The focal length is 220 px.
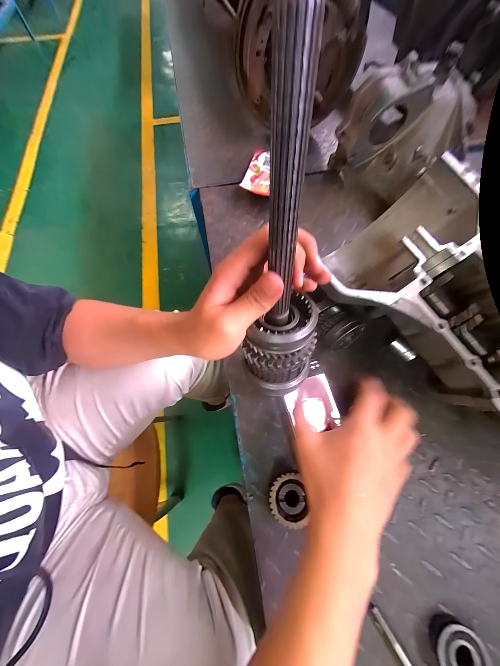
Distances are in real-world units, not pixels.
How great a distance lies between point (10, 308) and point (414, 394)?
0.549m

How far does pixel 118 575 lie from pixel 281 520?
0.247 m

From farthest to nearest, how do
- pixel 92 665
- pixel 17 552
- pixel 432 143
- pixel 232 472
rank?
pixel 232 472 > pixel 432 143 > pixel 92 665 > pixel 17 552

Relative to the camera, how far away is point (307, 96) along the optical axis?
92 mm

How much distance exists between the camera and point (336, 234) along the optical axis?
45.8cm

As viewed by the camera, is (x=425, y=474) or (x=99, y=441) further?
(x=99, y=441)

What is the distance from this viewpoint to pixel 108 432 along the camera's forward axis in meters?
0.393

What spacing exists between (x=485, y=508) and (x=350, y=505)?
26.0cm

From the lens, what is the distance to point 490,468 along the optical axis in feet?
0.997

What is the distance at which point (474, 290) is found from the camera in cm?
30.4

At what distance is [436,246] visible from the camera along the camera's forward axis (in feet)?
0.932

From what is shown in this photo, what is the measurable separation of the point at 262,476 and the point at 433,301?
35.0cm

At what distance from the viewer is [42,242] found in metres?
1.619

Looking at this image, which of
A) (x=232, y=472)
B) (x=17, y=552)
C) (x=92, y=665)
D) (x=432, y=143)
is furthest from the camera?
(x=232, y=472)

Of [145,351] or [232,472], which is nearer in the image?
[145,351]

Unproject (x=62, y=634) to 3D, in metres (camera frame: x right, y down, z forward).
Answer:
(-0.224, 0.360, 0.258)

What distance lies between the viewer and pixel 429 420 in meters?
0.328

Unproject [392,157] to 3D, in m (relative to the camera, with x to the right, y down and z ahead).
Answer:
(0.279, -0.344, 0.424)

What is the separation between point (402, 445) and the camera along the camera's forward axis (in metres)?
0.235

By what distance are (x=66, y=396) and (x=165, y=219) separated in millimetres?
1399

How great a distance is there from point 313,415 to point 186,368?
0.200 m

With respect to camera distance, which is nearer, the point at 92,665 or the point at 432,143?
the point at 92,665

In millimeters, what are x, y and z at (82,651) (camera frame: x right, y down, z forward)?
(-185, 352, 240)
